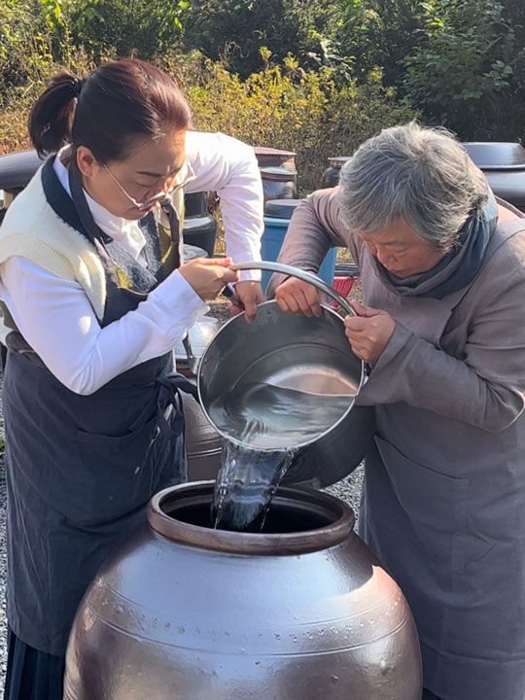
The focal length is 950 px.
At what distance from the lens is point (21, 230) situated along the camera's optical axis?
1.93 m

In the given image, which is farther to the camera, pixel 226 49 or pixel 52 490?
pixel 226 49

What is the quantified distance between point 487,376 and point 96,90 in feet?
3.29

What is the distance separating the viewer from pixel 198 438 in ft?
10.5

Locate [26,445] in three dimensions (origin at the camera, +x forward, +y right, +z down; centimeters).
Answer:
(217, -54, 22)

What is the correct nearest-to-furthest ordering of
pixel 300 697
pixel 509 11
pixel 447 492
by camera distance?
1. pixel 300 697
2. pixel 447 492
3. pixel 509 11

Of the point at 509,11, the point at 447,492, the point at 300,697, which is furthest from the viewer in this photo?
the point at 509,11

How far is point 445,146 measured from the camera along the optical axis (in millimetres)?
1826

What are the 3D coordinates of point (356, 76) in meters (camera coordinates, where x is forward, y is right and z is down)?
(14.88, 1.47, -4.28)

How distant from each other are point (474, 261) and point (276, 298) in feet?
1.52

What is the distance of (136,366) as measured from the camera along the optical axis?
2.14 m

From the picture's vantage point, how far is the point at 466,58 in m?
13.6

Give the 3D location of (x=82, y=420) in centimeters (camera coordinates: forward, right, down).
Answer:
(212, -40, 16)

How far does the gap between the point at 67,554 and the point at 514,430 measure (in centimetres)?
105

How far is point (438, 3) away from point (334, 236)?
13.6m

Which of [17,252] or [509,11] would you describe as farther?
[509,11]

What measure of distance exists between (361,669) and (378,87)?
12.8m

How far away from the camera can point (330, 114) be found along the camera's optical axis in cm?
1269

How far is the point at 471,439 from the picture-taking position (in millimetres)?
2037

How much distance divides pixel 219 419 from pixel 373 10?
15.0 meters

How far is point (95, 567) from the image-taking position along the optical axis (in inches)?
87.7

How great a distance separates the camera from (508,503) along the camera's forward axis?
81.0 inches

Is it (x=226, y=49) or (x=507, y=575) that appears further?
(x=226, y=49)
